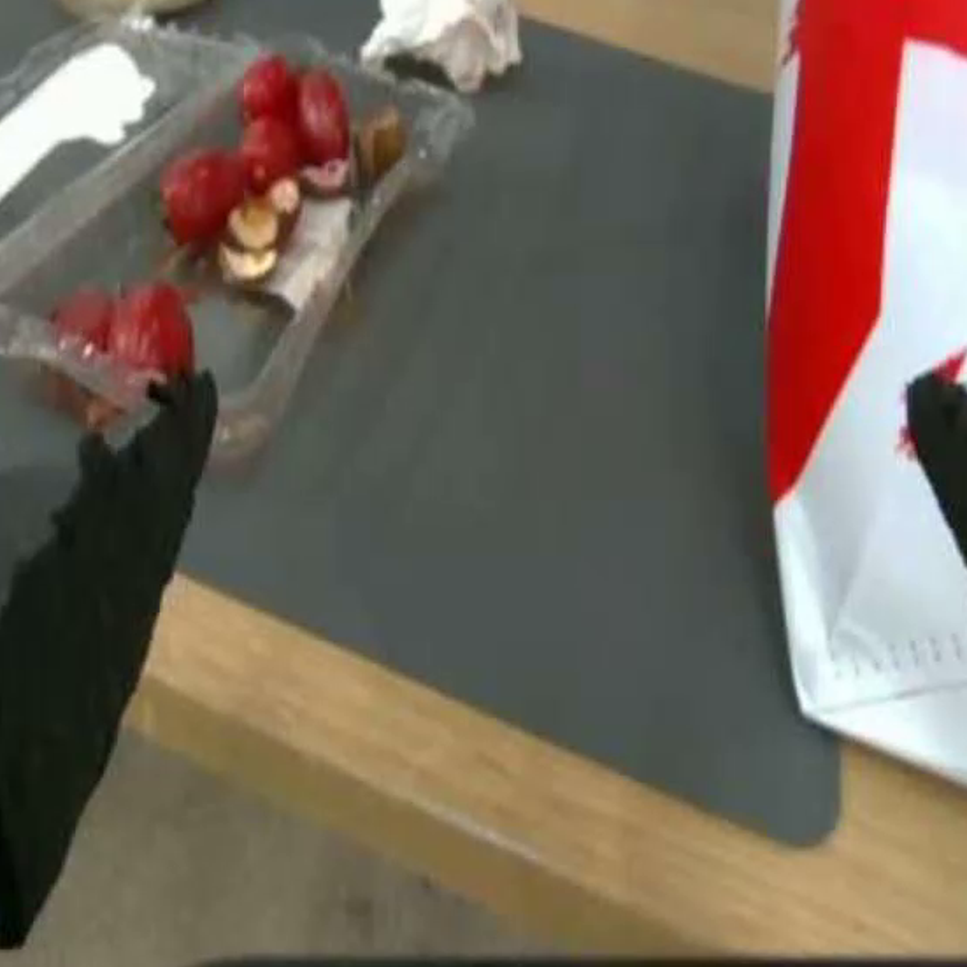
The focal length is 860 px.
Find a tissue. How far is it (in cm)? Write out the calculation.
Position in the image: (446, 9)
Endpoints: (379, 1), (518, 34)
Size in the image = √((518 - 379)² + (34 - 1)²) = 143 px
True size ≈ 7.9 cm
Depth = focal length · true size / size in the image = 860 · 7.9 / 143 = 47.5 cm
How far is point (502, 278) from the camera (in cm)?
35.2
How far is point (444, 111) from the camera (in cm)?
38.1
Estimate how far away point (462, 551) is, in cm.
25.8
